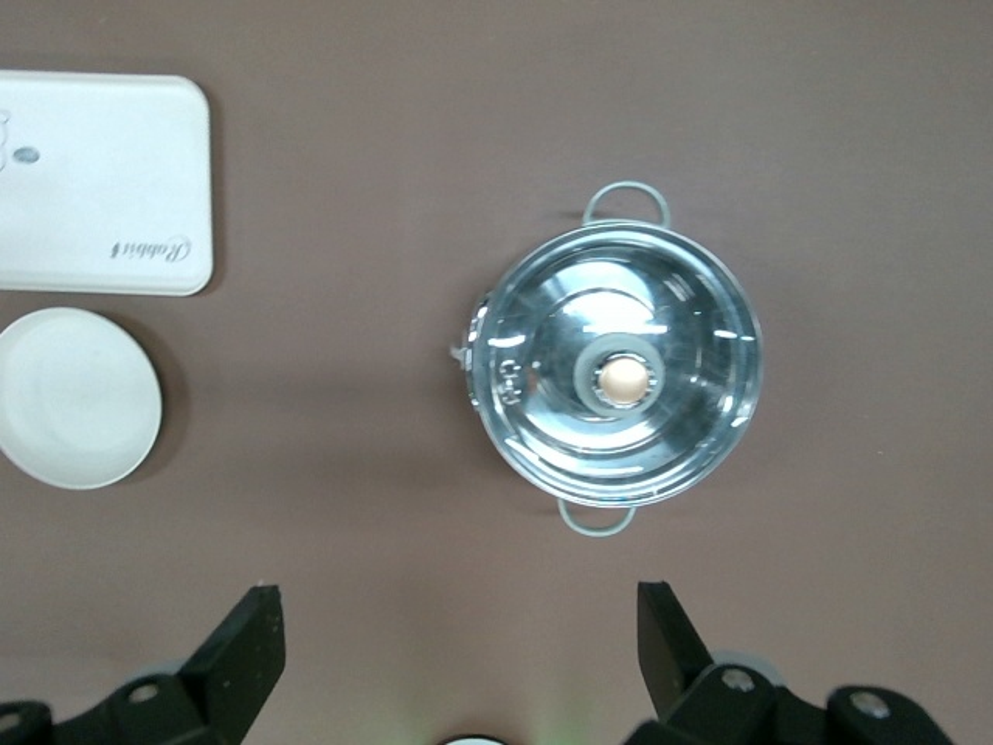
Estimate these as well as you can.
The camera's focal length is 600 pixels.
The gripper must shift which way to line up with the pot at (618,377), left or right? Right.
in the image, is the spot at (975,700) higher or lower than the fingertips Lower.
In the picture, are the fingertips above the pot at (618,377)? No.
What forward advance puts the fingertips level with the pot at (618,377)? Around 29.5 centimeters.
